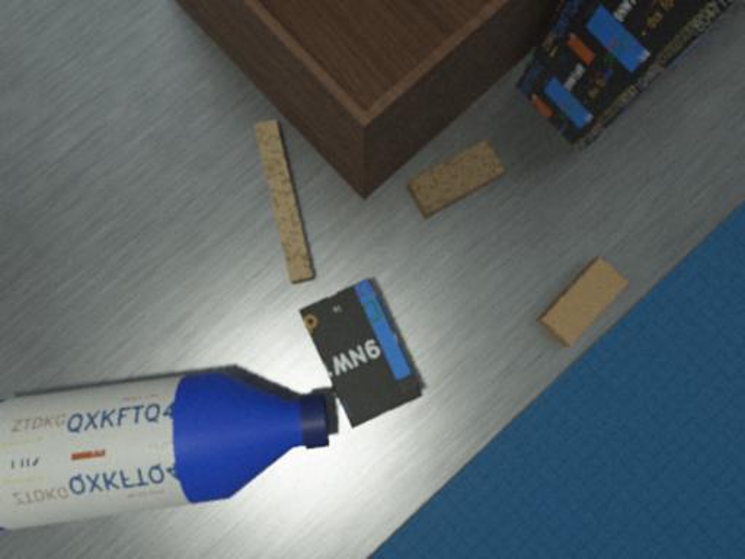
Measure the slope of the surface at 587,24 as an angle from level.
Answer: 90 degrees
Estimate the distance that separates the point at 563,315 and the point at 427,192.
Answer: 11.2 cm
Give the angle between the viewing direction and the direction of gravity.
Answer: 8 degrees
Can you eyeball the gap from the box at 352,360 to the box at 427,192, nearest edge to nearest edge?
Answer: 5.6 cm
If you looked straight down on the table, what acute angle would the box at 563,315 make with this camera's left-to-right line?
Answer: 46 degrees
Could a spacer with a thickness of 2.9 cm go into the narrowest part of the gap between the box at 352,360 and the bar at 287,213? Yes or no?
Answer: No
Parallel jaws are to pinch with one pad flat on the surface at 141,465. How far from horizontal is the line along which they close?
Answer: 78 degrees
